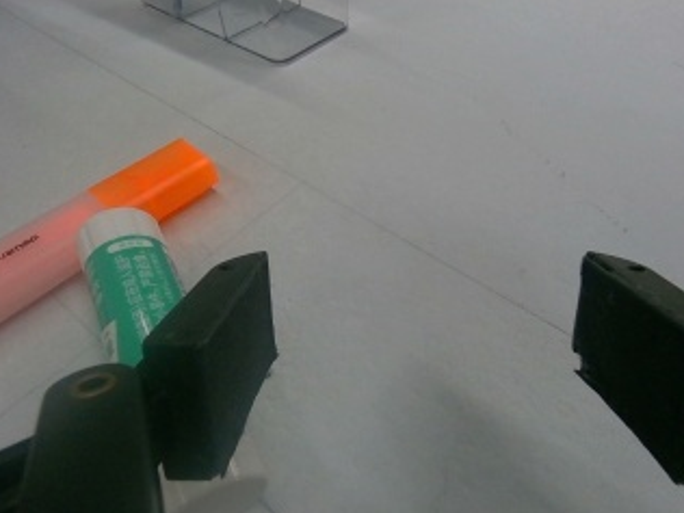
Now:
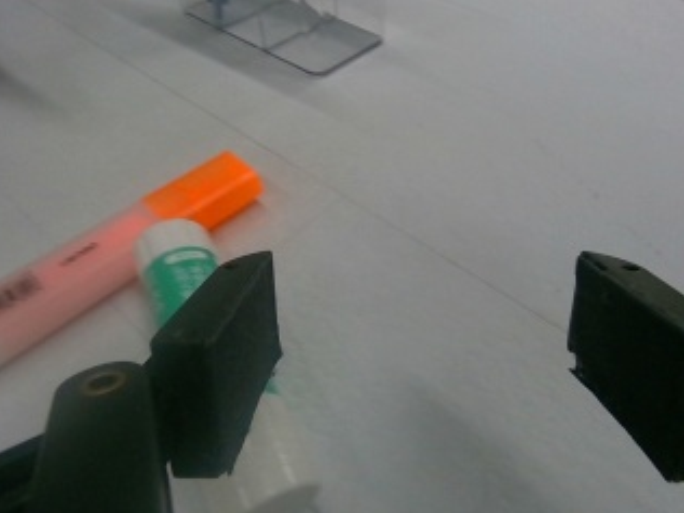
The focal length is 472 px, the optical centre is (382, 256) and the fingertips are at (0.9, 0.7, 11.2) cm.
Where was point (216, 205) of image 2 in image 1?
[168, 194]
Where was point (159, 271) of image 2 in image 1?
[100, 261]
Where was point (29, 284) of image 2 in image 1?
out of view
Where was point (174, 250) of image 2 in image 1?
[117, 238]
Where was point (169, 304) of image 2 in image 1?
[111, 294]
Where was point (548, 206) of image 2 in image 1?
[522, 193]
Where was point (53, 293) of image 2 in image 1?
out of view
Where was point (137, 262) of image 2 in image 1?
[79, 254]
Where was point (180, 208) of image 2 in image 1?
[128, 197]
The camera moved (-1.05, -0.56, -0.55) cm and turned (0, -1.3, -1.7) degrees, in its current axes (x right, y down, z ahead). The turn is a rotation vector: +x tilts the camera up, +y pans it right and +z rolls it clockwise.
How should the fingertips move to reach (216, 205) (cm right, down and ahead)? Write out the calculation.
Match in image 1: (168, 194)
Lens distortion: small
With the camera's turn undone = (168, 194) rotated by (0, 1.3, 1.7) degrees = (183, 189)
Shift in x = 183 - 216 = -33 px
Pixels from centre = 183 - 382 = -199 px
Depth = (focal length * move right - pixels from centre * move ahead) / shift = (472 * (-1.05) - (-199) * (-0.55)) / (-33) = (-495.6 - 109.45) / (-33) = -605.05 / (-33) = 18.3 cm
Right of the camera = (x - centre x) * depth / focal length = (216 - 382) * 18.3 / 472 = -6.4 cm
Down from the camera = (y - centre y) * depth / focal length = (205 - 256) * 18.3 / 472 = -2.0 cm
Offset = (right, down, depth) - fingertips = (-6.4, -2.0, 18.3) - (0.9, 0.7, 11.2) = (-7.3, -2.7, 7.1) cm
If I closed now, would that point be between the fingertips? no
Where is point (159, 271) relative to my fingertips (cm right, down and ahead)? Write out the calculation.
Match in image 1: (100, 261)
Lens distortion: small
With the camera's turn undone = (100, 261) rotated by (0, 1.3, 1.7) degrees = (114, 253)
Shift in x = 114 - 159 = -45 px
Pixels from centre = 114 - 382 = -268 px
Depth = (focal length * move right - pixels from centre * move ahead) / shift = (472 * (-1.05) - (-268) * (-0.55)) / (-45) = (-495.6 - 147.4) / (-45) = -643 / (-45) = 14.3 cm
Right of the camera = (x - centre x) * depth / focal length = (159 - 382) * 14.3 / 472 = -6.8 cm
Down from the camera = (y - centre y) * depth / focal length = (271 - 256) * 14.3 / 472 = 0.5 cm
Offset = (right, down, depth) - fingertips = (-6.8, 0.5, 14.3) - (0.9, 0.7, 11.2) = (-7.7, -0.2, 3.1) cm
If I closed now, would that point be between the fingertips? no
